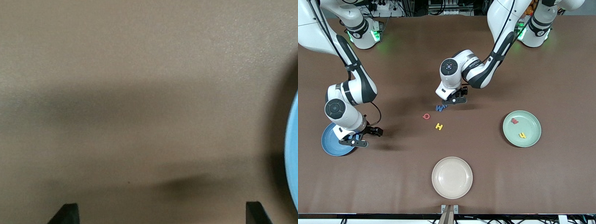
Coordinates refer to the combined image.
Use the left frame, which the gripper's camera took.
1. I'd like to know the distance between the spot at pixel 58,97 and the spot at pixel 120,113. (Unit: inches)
approximately 1.8 in
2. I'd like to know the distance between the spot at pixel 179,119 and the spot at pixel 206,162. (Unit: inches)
approximately 1.4 in
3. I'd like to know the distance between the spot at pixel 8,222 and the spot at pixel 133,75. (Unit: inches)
approximately 5.7 in
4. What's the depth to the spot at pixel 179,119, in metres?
approximately 0.203 m
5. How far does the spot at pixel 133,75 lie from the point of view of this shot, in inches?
approximately 8.0 in
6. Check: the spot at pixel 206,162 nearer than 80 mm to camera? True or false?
false
